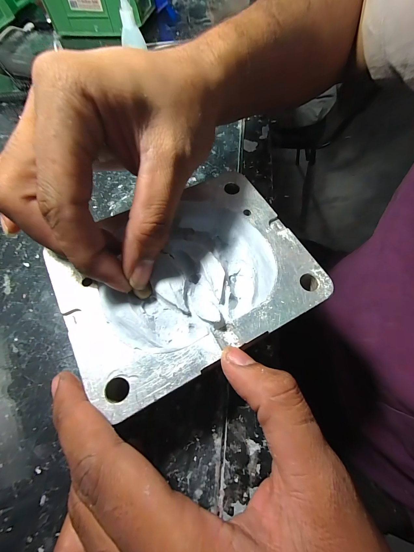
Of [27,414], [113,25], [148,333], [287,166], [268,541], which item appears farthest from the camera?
[287,166]

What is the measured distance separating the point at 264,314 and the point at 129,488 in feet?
0.29

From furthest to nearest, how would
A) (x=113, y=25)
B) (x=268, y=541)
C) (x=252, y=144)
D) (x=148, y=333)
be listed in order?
(x=113, y=25), (x=252, y=144), (x=148, y=333), (x=268, y=541)

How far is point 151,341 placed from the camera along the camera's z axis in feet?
0.38

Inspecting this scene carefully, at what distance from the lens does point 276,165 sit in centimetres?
140.3

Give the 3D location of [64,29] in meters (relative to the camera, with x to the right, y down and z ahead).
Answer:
(-0.256, -0.442, 0.416)

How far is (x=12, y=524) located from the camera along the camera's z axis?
11.4 centimetres

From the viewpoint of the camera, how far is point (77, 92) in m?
0.09

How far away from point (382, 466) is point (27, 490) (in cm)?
34.1

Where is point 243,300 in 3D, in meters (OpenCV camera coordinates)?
(0.020, 0.013, 0.128)

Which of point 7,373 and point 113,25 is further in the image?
point 113,25

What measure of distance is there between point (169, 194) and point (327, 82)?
9.87 inches

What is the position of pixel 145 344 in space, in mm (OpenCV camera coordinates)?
(-30, 34, 114)

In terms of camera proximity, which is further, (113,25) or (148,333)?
(113,25)

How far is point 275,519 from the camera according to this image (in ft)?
0.26

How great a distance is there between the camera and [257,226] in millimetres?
148

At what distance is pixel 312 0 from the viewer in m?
0.18

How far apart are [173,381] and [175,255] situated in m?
0.07

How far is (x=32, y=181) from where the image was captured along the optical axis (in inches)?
3.88

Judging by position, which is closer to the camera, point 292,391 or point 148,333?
point 292,391

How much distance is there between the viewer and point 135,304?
11.9cm

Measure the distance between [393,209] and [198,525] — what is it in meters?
0.29
